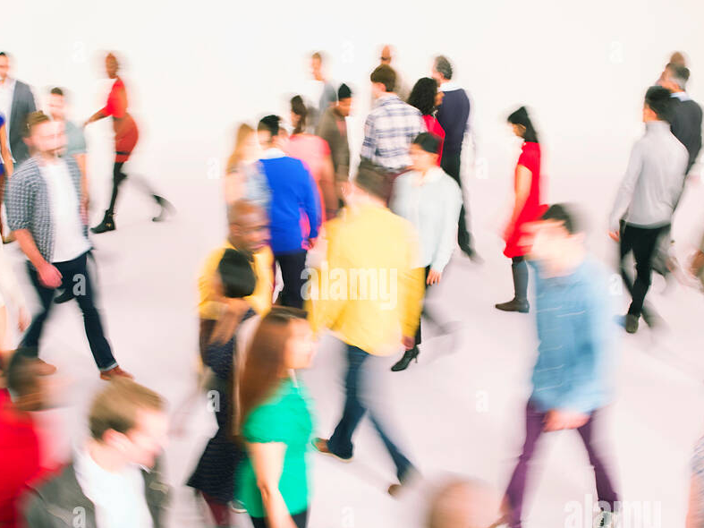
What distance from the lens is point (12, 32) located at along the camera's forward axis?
11987 mm

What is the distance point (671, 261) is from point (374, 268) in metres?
2.88

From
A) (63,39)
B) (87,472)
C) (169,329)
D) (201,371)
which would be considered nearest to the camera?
(87,472)

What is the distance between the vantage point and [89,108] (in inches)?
480

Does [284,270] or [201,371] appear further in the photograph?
[284,270]

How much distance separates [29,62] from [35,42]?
10.8 inches

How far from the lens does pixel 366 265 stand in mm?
3716

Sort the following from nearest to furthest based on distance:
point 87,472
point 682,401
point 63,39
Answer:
point 87,472 < point 682,401 < point 63,39

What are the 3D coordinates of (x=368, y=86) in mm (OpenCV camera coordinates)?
(210, -2319, 11962)

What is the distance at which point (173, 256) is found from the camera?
7307 mm

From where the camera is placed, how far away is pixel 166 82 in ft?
40.8

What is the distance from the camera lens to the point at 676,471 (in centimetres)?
416

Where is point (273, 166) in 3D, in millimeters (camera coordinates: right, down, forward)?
(-412, -508, 4730)

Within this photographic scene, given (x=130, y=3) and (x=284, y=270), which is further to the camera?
(x=130, y=3)

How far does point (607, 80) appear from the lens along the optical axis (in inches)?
501

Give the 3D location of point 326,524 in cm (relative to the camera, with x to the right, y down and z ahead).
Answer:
(-11, 110, 373)

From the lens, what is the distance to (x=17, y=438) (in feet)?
8.17

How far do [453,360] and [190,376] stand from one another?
1542 millimetres

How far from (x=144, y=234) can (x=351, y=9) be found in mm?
5694

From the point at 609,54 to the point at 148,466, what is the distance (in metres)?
11.6

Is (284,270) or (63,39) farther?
(63,39)

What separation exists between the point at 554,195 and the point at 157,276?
4.82 meters

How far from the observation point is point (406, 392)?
4901 mm
